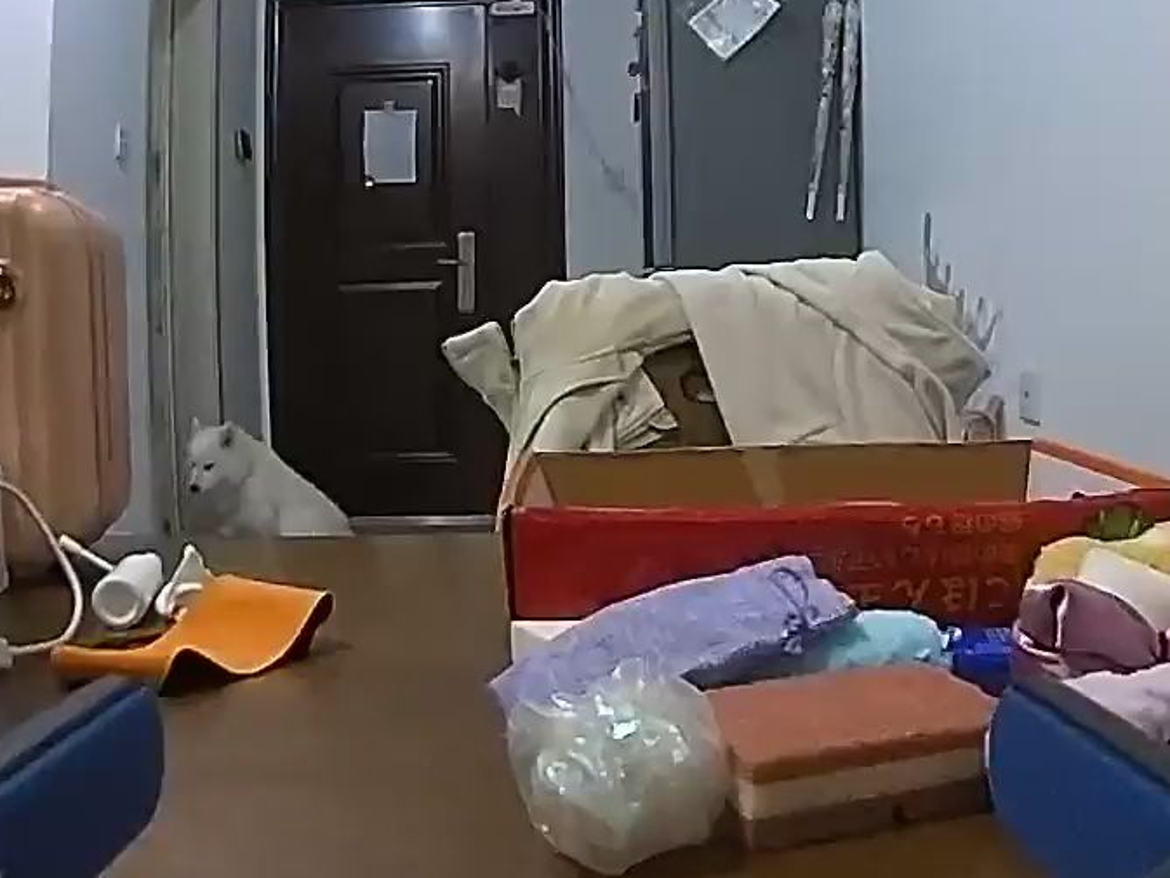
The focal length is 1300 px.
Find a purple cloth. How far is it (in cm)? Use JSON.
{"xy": [717, 625], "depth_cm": 48.3}
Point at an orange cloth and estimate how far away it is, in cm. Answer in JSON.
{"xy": [242, 625], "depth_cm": 59.7}
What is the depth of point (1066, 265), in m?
2.00
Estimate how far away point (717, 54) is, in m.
3.35
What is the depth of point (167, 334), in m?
4.19
